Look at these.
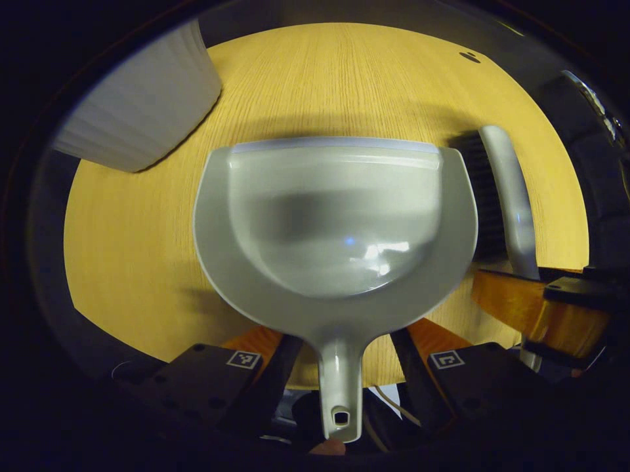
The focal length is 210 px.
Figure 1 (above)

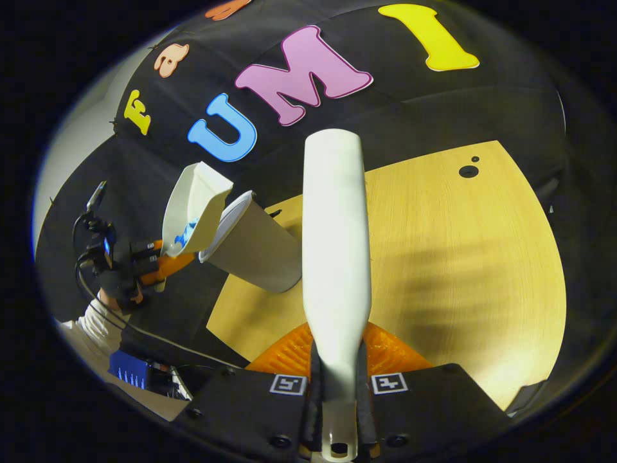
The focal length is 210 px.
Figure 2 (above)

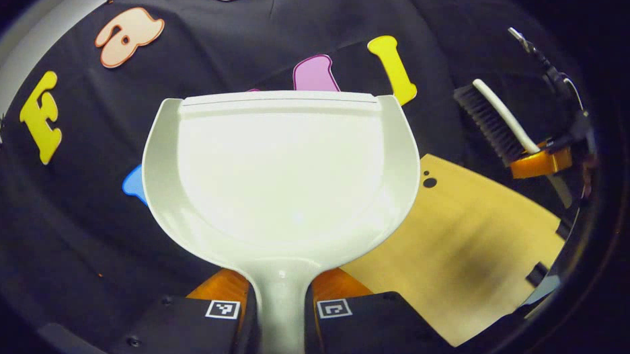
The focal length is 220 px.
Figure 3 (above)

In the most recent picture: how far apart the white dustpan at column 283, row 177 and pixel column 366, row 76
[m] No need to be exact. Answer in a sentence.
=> Between the white dustpan at column 283, row 177 and pixel column 366, row 76, the distance is 0.37 metres.
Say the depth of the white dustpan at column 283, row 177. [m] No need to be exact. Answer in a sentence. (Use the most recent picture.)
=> The depth of the white dustpan at column 283, row 177 is 0.13 metres.
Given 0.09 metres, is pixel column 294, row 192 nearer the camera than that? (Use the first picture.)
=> no
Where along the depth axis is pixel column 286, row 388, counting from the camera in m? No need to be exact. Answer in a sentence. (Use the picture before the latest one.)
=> Pixel column 286, row 388 lies at roughly 0.06 metres from the camera.
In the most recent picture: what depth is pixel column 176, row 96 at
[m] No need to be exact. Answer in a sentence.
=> The range from the camera to pixel column 176, row 96 is 0.32 metres.
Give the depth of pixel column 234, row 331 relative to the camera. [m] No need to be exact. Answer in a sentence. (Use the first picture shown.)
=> The distance between the lens and pixel column 234, row 331 is 0.14 metres.
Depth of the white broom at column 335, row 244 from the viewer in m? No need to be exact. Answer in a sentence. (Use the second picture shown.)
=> The distance between the lens and the white broom at column 335, row 244 is 0.09 metres.
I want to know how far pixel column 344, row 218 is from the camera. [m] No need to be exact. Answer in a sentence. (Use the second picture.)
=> The camera is separated from pixel column 344, row 218 by 0.10 metres.
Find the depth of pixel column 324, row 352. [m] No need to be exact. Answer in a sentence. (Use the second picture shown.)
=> Pixel column 324, row 352 appears at a camera distance of 0.08 metres.
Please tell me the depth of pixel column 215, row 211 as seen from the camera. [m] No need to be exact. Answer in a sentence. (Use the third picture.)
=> From the lens, pixel column 215, row 211 is about 0.12 metres away.
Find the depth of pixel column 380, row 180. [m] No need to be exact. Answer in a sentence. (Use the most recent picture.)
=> The depth of pixel column 380, row 180 is 0.14 metres.
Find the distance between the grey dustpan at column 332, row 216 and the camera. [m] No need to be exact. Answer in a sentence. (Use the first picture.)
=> The picture puts the grey dustpan at column 332, row 216 at a depth of 0.13 metres.
